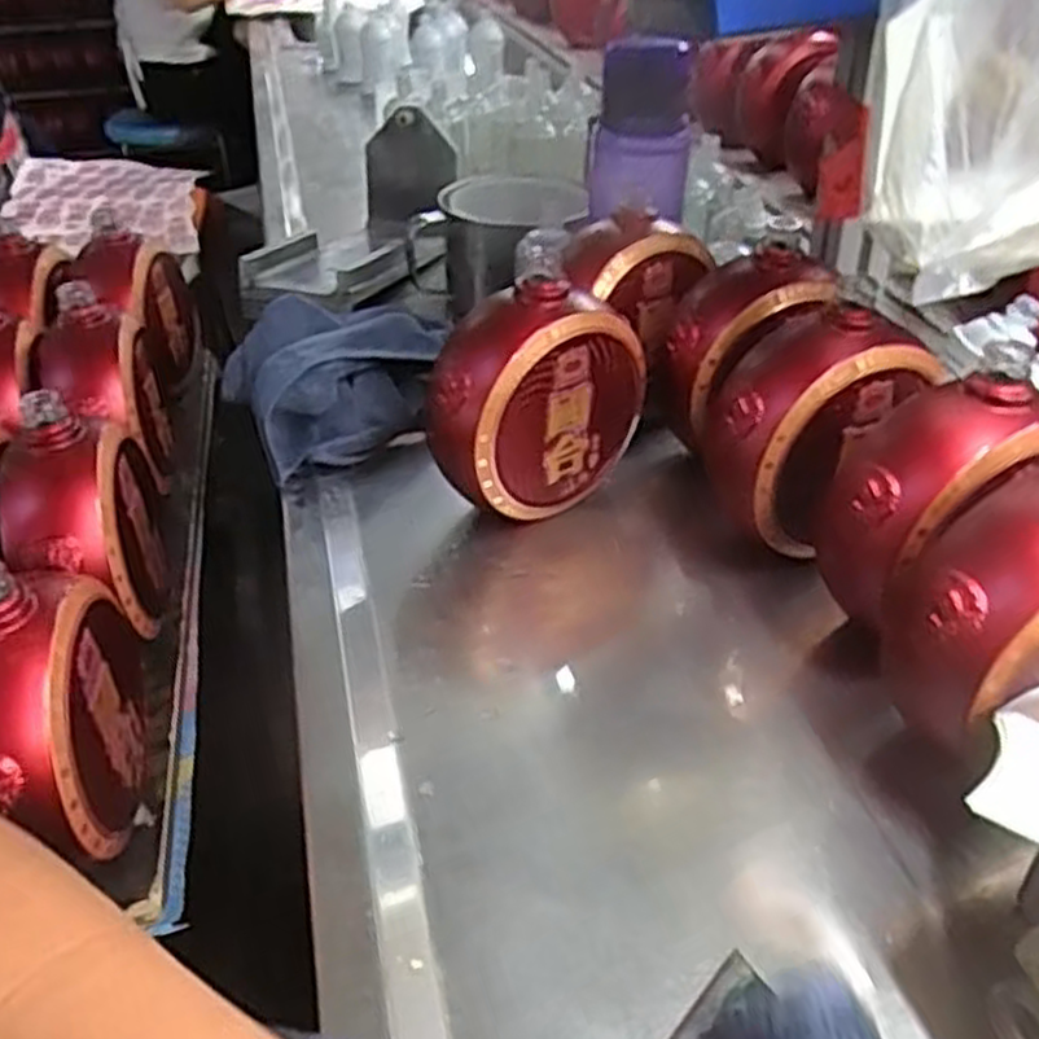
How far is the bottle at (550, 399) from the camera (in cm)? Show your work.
Edge pixels: (536, 275), (536, 522)
Physical size: about 14.5 cm
Size in pixels = 522 - 275 = 247 px
Focal length: about 980 px
Depth = focal length * physical size / size in pixels = 980 * 14.5 / 247 = 57.5 cm
